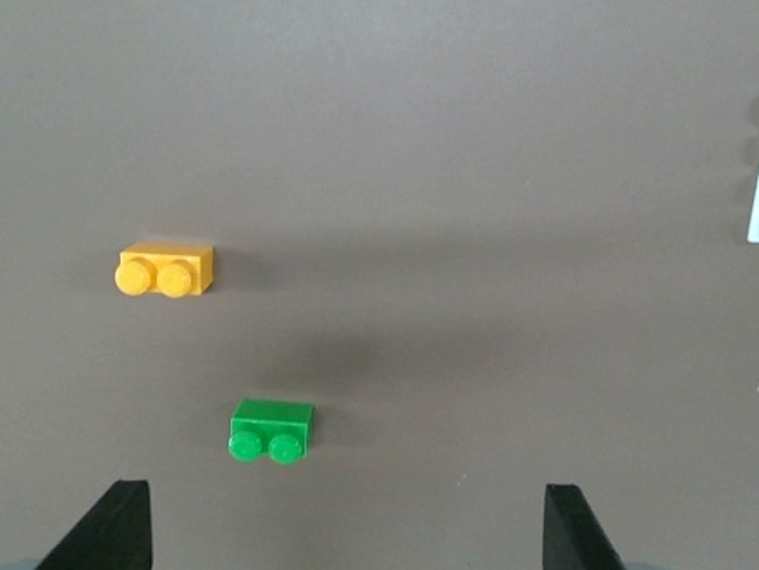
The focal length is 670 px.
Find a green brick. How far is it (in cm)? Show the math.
Position in the image: (274, 427)
Edge pixels: (230, 428), (311, 434)
Apparent span = sqrt((311 - 230)**2 + (434 - 428)**2) = 81 px
Actual span ~ 6.6 cm
Distance from the camera = focal length * actual span / apparent span = 670 * 6.6 / 81 = 54.6 cm
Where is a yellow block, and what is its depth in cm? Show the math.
Position in the image: (152, 266)
Edge pixels: (118, 268), (212, 272)
Apparent span = sqrt((212 - 118)**2 + (272 - 268)**2) = 94 px
Actual span ~ 7.0 cm
Distance from the camera = focal length * actual span / apparent span = 670 * 7.0 / 94 = 49.9 cm
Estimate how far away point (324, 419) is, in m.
0.582
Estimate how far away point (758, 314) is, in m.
0.565
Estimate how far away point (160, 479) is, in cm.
59.3
